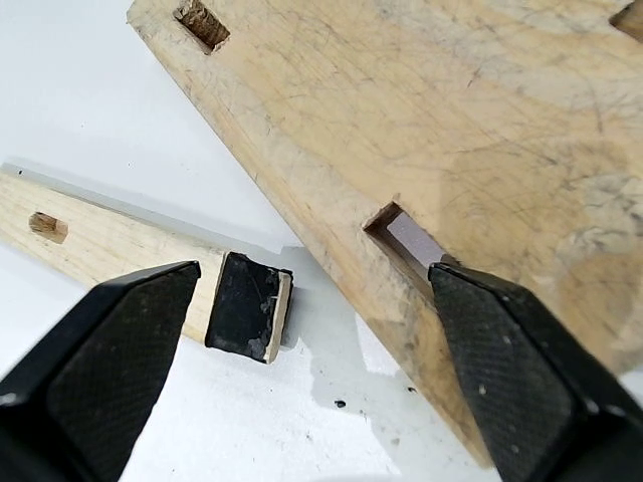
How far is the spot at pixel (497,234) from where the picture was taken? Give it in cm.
Approx. 9.0 cm.

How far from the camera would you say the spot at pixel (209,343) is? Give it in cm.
Approx. 11.6 cm.

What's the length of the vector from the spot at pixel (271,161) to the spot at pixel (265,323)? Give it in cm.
Approx. 6.2 cm.

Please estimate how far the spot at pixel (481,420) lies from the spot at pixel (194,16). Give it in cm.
Approx. 19.2 cm.

